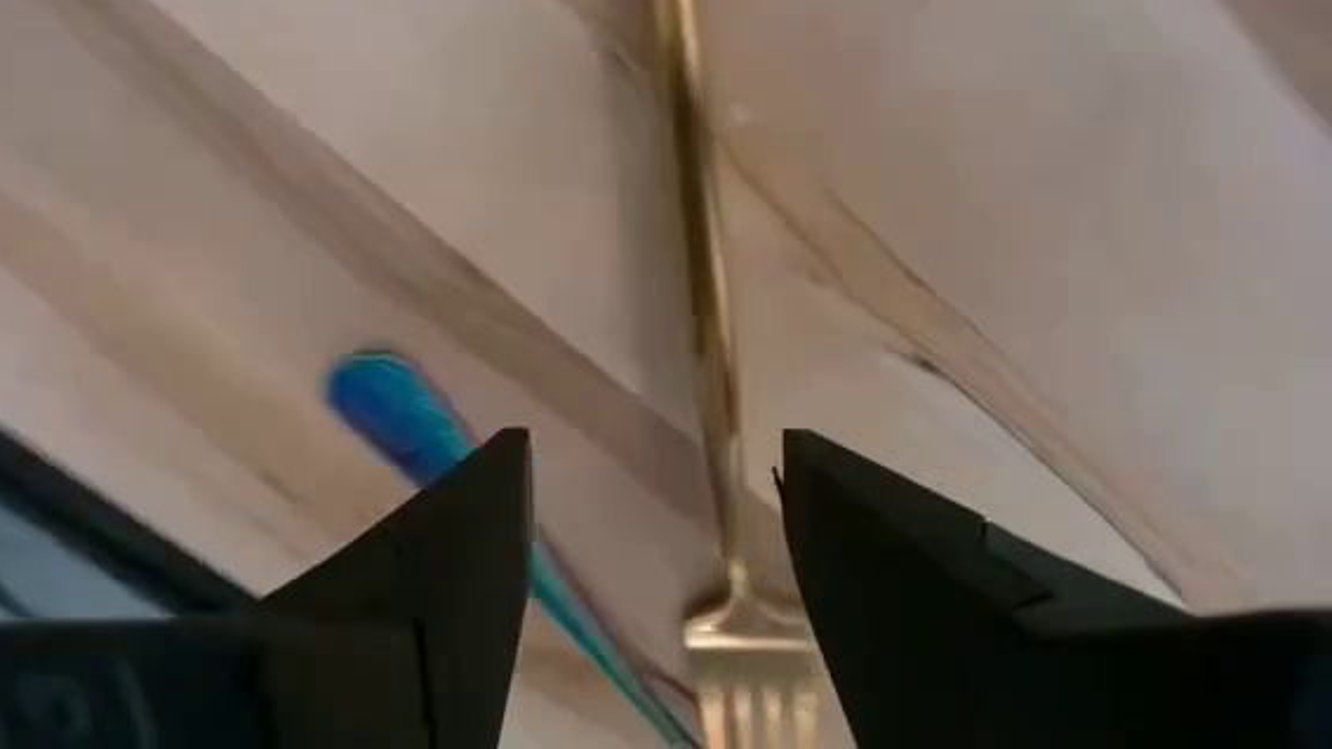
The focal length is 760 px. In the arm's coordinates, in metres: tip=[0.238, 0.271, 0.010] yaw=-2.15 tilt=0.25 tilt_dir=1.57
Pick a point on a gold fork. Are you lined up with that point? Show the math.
Gold fork: at (709, 375)
Spot straight below the gripper: (680, 393)
Error right in the picture: about 0.004 m
Error up in the picture: about 0.004 m
Picture right, in the arm's axes = (cos(yaw), sin(yaw)) = (cos(-2.15), sin(-2.15)) = (-0.547, -0.837)
Picture up, in the arm's axes = (-sin(yaw), cos(yaw)) = (0.837, -0.547)
Move = error right * picture right + error up * picture up = 0.004 * (-0.547, -0.837) + 0.004 * (0.837, -0.547) = (0.001, -0.006) m
New position = tip + move = (0.238, 0.271) + (0.001, -0.006) = (0.239, 0.265) m
Length of the move = sqrt(0.001^2 + (-0.006)^2) = 0.006 m
Lined up (within 0.02 m)? 0.006 < 0.02, so yes
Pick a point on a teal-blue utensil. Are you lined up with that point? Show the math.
Teal-blue utensil: at (394, 406)
Spot straight below the gripper: (680, 393)
Error right in the picture: about -0.048 m
Error up in the picture: about -0.007 m
Picture right, in the arm's axes = (cos(yaw), sin(yaw)) = (cos(-2.15), sin(-2.15)) = (-0.547, -0.837)
Picture up, in the arm's axes = (-sin(yaw), cos(yaw)) = (0.837, -0.547)
Move = error right * picture right + error up * picture up = -0.048 * (-0.547, -0.837) + (-0.007) * (0.837, -0.547) = (0.020, 0.044) m
New position = tip + move = (0.238, 0.271) + (0.020, 0.044) = (0.258, 0.315) m
Length of the move = sqrt(0.020^2 + 0.044^2) = 0.048 m
Lined up (within 0.02 m)? 0.048 >= 0.02, so no
